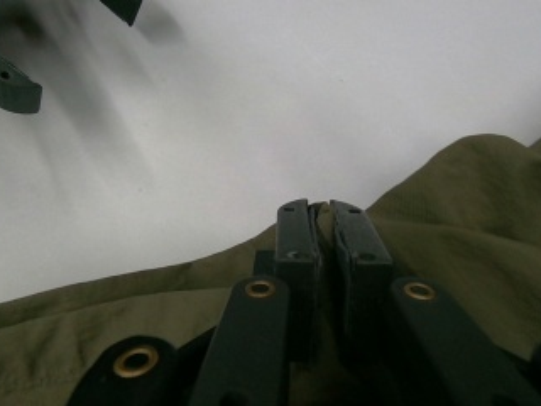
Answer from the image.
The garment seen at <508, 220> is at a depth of 12.0 centimeters.
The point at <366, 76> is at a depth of 21.1 centimeters.
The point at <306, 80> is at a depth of 21.3 centimeters.
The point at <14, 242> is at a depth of 18.3 centimeters.
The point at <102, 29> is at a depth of 24.6 centimeters.
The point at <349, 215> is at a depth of 10.3 centimeters.
